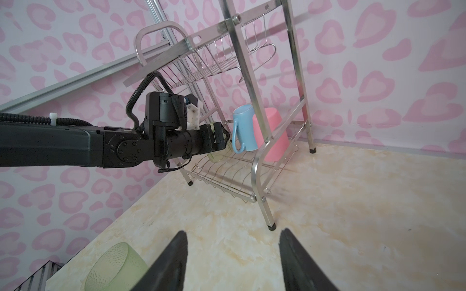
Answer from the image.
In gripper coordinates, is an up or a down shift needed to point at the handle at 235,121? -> Down.
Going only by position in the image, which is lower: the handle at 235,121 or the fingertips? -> The fingertips.
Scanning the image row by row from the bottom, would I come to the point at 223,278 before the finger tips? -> Yes.
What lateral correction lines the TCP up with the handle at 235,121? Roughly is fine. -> 15 millimeters to the right.
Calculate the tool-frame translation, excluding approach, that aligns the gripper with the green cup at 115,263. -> 228 millimeters to the left, 251 millimeters down.
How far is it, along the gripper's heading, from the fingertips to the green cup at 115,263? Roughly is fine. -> 131 millimeters.
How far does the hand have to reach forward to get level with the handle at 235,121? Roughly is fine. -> 354 millimeters.
